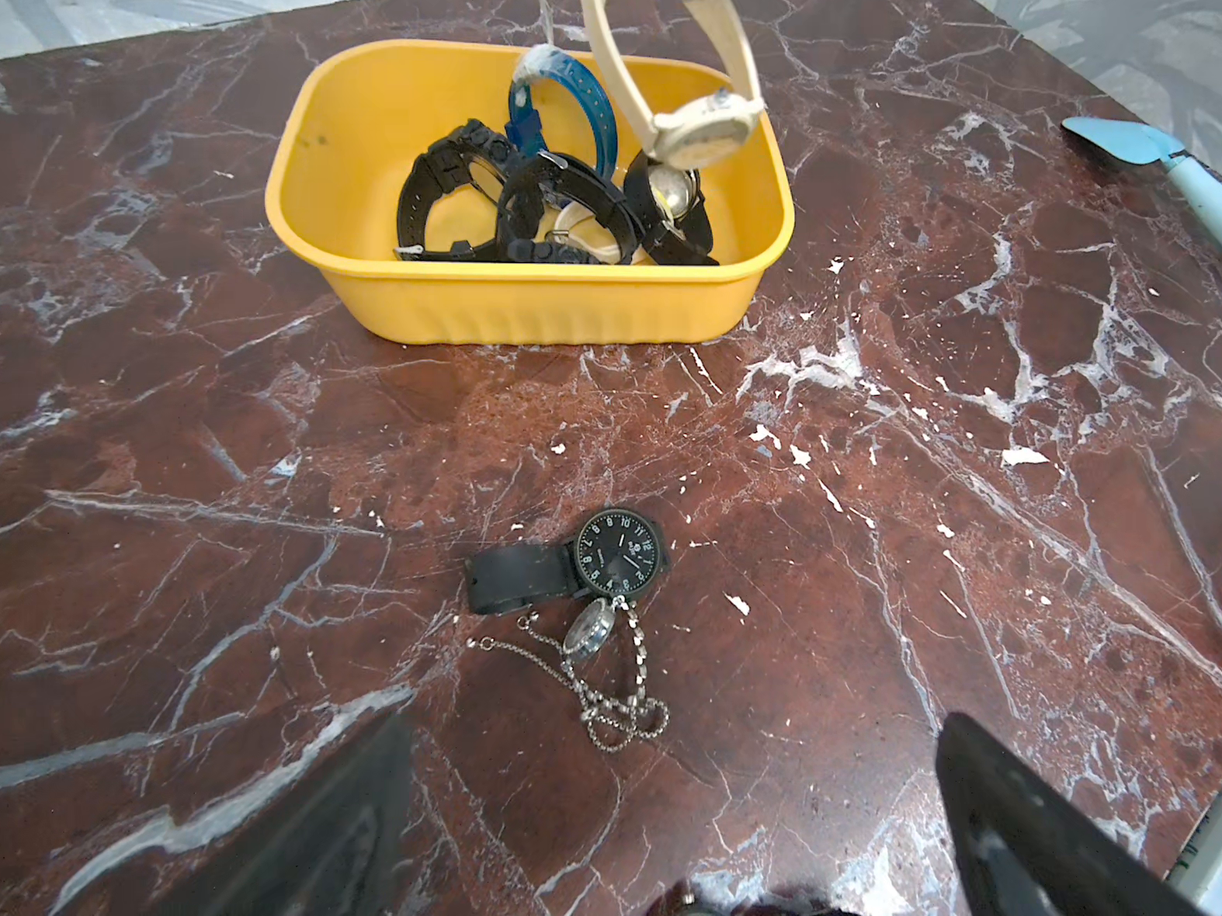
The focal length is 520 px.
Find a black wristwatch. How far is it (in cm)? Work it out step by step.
Position in the image: (583, 565)
Edge pixels: (466, 570), (665, 549)
Span in pixels = sqrt((665 - 466)**2 + (570 - 549)**2) = 200 px
Real span ~ 8.5 cm
Depth = focal length * real span / span in pixels = 520 * 8.5 / 200 = 22.1 cm
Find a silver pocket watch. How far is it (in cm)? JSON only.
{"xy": [589, 630], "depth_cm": 20.7}
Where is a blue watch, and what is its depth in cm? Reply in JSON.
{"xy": [584, 91], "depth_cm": 28.0}
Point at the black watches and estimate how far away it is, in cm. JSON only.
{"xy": [517, 202], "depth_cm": 28.1}
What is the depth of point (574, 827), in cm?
19.6
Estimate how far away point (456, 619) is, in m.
0.223
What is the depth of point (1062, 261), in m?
0.384
